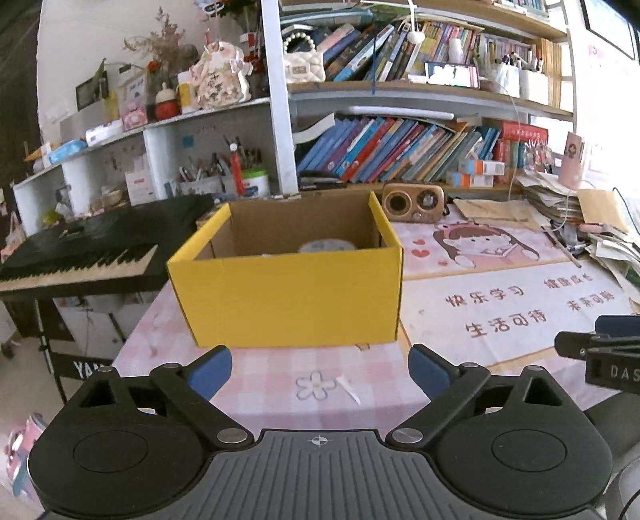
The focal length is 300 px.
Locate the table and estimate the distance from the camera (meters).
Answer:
[280,400], 0.267 meters

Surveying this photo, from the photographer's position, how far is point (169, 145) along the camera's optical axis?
830 mm

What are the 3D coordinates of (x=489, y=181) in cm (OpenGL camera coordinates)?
(49.6, 28.2, -75.0)

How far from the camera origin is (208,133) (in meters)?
0.905

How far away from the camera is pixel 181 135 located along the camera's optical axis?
2.954 ft

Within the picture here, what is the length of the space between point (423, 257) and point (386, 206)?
7.11 inches

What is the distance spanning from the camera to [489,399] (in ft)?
0.259

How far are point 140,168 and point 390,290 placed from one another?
0.917m

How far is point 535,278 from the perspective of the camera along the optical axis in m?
0.404

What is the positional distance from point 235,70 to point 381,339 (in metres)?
0.664

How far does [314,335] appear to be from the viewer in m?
0.313

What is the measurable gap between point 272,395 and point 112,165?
46.24 inches

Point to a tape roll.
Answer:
[326,244]

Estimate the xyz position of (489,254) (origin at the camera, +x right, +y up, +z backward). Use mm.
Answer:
(308, 41, -487)

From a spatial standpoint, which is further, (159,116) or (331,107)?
(331,107)

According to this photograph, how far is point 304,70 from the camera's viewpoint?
0.597 metres

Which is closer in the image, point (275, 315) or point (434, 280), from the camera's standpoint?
point (275, 315)

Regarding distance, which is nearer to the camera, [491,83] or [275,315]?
[275,315]

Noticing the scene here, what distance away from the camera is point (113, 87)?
76.4 cm
